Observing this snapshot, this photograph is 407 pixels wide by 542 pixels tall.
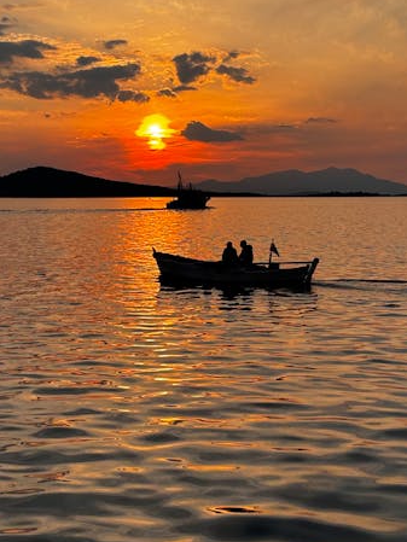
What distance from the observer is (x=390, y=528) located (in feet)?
34.3

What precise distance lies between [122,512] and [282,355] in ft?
43.1

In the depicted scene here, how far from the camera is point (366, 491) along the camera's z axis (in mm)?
11823

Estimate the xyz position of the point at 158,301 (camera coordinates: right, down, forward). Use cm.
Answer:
(-221, 149, 3886)

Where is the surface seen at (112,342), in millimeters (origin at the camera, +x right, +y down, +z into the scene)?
(-3017, 2374, 26233)

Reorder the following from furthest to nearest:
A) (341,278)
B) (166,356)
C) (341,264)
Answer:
(341,264) → (341,278) → (166,356)

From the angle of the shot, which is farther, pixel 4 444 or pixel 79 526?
pixel 4 444

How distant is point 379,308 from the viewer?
115ft

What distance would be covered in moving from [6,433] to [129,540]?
18.7ft

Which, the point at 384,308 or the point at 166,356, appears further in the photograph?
the point at 384,308

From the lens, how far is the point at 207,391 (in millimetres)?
18791

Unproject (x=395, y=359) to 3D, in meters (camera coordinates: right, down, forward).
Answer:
(5.54, 2.54, 22.71)

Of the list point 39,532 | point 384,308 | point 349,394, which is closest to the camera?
point 39,532

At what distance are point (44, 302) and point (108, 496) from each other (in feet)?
85.3

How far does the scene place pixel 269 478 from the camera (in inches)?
492

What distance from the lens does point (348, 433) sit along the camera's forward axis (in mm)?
14910

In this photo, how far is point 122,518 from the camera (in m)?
10.8

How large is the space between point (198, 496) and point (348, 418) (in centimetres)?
536

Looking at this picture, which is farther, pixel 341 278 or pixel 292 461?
pixel 341 278

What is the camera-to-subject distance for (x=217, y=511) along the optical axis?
36.4ft

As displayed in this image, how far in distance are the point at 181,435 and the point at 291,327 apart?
15.0 meters

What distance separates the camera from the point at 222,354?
24.1 m

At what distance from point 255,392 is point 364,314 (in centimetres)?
1560
